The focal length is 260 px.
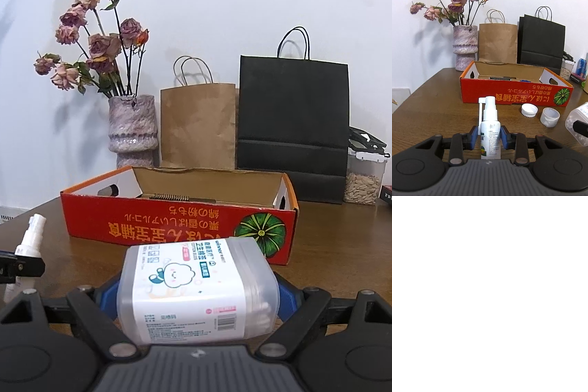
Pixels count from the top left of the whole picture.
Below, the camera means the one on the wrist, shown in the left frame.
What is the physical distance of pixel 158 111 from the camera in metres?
0.702

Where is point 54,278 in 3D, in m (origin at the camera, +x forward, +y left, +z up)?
(0.254, 0.167, -0.093)

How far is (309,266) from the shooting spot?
281mm

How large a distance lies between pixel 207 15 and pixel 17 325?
0.765 meters

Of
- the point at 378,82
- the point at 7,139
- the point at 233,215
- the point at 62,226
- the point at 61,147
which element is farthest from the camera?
the point at 7,139

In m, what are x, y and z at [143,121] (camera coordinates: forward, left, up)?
(0.615, 0.130, 0.190)

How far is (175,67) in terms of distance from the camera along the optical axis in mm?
652

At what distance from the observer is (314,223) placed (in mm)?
412

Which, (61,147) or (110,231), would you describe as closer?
(110,231)

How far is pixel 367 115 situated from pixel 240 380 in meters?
0.724

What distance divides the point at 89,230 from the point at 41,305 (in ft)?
0.975

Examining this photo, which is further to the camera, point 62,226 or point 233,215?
point 62,226

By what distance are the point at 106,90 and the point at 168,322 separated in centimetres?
64.0

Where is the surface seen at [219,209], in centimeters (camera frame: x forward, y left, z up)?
(28.3, -2.6, -1.5)

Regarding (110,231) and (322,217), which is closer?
(110,231)

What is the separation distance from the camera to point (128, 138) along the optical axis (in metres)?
0.612

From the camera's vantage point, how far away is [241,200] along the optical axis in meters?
0.506

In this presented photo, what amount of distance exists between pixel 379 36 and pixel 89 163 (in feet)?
3.250

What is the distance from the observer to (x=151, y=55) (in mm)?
659

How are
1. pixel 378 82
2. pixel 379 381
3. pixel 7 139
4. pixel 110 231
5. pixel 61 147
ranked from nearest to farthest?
pixel 379 381 < pixel 110 231 < pixel 378 82 < pixel 61 147 < pixel 7 139

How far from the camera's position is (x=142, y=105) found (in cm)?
60.3

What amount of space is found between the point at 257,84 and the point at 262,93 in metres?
0.024

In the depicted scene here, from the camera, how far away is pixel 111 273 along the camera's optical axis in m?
0.273
